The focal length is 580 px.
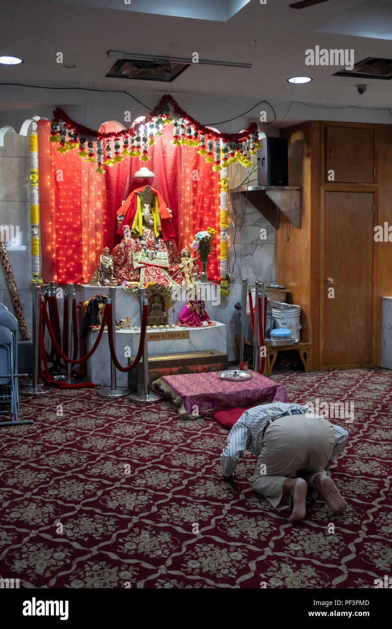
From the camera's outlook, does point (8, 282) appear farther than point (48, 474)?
Yes

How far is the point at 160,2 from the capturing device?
15.5ft

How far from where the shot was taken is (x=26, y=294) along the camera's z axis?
8.12 metres

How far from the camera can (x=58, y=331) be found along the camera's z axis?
757cm

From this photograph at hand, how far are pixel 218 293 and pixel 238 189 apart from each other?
155cm

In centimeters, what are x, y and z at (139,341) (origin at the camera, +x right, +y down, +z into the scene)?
(-71, 34, 726)

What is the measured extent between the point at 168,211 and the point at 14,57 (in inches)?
130

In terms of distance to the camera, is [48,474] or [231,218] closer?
[48,474]

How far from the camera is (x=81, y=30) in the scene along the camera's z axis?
5.06 metres

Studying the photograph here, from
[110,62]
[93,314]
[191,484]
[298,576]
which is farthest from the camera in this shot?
[93,314]

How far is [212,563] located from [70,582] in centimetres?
78

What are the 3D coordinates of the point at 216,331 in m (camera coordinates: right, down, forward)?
(0.27, 0.24, 7.86)

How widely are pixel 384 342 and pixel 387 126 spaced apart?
310 cm

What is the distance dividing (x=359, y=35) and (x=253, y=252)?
12.9 ft

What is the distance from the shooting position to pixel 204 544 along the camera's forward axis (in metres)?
3.51

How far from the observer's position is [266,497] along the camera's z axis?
13.4 ft

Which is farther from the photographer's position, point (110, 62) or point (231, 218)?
point (231, 218)

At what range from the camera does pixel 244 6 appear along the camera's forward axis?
4555mm

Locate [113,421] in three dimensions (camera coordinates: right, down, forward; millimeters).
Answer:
(-840, 1099, 5945)

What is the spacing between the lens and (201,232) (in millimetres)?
8352

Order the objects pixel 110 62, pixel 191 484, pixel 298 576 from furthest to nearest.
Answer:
1. pixel 110 62
2. pixel 191 484
3. pixel 298 576

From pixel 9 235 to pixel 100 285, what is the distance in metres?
1.43

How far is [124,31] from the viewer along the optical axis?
5.12 metres
